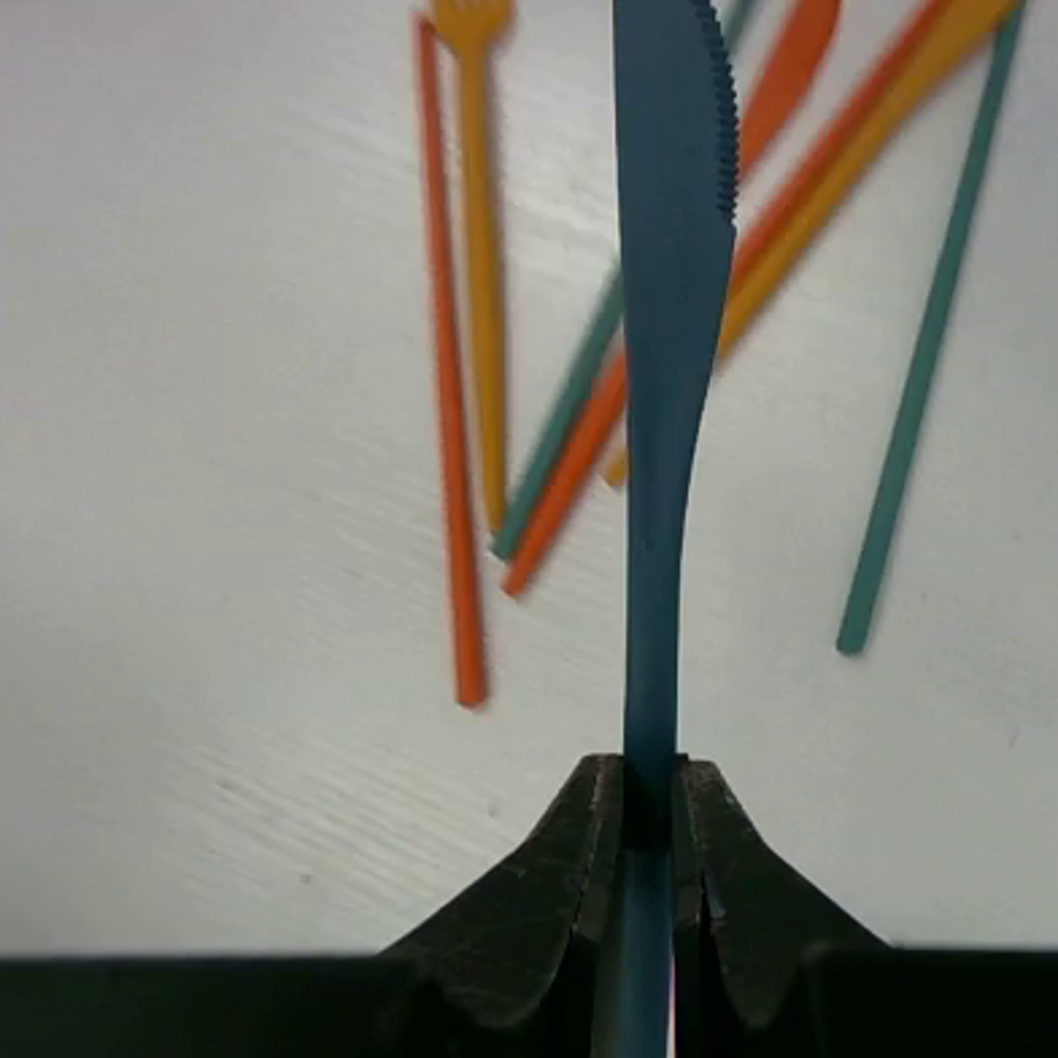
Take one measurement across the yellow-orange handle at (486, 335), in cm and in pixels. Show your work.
Real size: about 12.5 cm
Edges: (473, 47), (496, 529)
Size in the image = sqrt((496 - 473)^2 + (529 - 47)^2) = 483 px
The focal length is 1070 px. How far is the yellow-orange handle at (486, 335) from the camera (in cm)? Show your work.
Distance = focal length * real size / size in the image = 1070 * 12.5 / 483 = 27.7 cm
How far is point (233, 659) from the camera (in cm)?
29.6
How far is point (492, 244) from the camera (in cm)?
27.5
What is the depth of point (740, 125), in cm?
26.5
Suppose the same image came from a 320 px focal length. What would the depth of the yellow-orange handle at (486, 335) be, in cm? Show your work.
Distance = focal length * real size / size in the image = 320 * 12.5 / 483 = 8.3 cm
